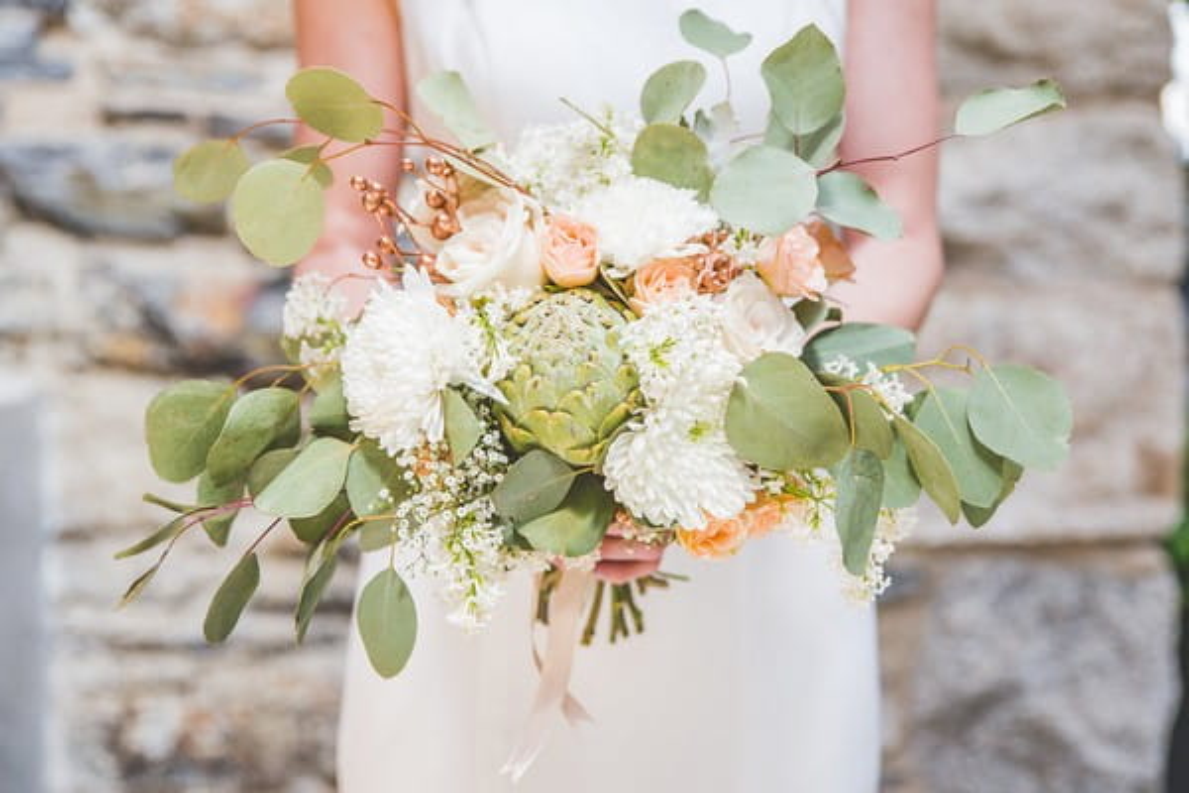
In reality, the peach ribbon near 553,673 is 25mm wide.
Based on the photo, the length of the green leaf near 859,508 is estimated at 69mm.
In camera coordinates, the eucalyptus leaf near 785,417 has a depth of 1038mm.
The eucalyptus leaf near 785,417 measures 56mm across.
